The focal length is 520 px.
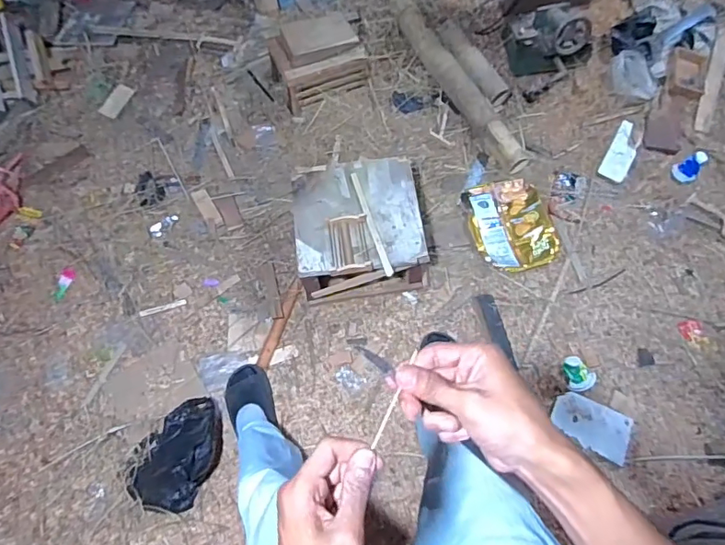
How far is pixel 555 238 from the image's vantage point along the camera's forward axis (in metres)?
1.392

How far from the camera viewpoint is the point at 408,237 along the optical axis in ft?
3.947

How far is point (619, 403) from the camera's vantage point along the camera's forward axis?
121.1cm

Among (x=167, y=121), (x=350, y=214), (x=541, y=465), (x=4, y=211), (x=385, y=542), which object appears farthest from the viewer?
(x=167, y=121)

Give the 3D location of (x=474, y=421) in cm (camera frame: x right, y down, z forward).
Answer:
(7.7, 10.2, 35.8)

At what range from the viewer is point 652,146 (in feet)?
4.940

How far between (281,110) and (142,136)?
0.416 meters

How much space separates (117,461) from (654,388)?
1.230m

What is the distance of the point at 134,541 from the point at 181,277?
611 mm

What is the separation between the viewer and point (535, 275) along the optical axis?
1.353 m

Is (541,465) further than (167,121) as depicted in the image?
No

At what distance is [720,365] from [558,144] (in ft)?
2.355

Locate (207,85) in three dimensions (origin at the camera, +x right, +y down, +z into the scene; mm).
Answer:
(-478, -577, 1604)

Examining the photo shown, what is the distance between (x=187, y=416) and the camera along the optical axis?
1139 millimetres

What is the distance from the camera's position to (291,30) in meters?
1.424

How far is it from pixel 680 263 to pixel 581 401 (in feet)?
1.595

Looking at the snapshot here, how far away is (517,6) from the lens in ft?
4.803

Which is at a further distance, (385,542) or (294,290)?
(294,290)

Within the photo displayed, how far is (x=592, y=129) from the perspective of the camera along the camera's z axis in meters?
1.542

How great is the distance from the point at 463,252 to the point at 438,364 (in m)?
1.024

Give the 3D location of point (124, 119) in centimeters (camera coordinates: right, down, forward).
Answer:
(-71.5, -46.1, 156.4)

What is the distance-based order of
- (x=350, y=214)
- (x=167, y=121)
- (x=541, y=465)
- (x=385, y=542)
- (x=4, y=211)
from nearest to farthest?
(x=541, y=465) → (x=385, y=542) → (x=350, y=214) → (x=4, y=211) → (x=167, y=121)

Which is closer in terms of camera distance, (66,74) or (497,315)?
(497,315)
